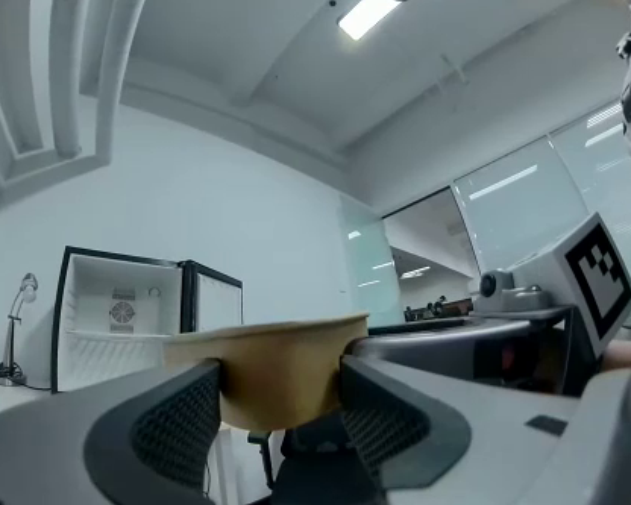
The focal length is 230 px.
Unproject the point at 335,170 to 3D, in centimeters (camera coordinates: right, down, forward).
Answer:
(27.5, -102.9, 281.4)

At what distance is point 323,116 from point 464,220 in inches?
77.22

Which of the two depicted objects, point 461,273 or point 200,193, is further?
point 461,273

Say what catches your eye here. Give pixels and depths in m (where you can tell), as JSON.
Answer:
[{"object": "small lamp", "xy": [11, 349]}, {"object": "mini fridge", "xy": [128, 320], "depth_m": 0.689}, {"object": "container", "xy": [281, 372], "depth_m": 0.083}]

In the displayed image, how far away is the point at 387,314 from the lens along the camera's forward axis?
2.339 metres

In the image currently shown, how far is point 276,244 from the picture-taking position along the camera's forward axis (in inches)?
63.07

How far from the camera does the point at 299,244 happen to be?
176.5 cm

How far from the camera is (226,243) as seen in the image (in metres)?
1.314

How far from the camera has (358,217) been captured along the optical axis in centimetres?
256.7

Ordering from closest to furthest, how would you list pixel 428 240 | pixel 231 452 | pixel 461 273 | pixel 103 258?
pixel 103 258
pixel 231 452
pixel 461 273
pixel 428 240

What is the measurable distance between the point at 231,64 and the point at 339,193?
5.514 ft

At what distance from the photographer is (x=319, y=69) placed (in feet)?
6.448

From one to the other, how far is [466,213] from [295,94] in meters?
2.178

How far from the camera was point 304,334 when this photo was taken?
9.0 cm

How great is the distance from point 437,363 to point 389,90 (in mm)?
3014

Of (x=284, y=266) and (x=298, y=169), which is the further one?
(x=298, y=169)

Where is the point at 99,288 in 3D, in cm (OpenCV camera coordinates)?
(-81.9, 14.8, 63.7)

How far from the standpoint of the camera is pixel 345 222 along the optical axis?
7.633 ft
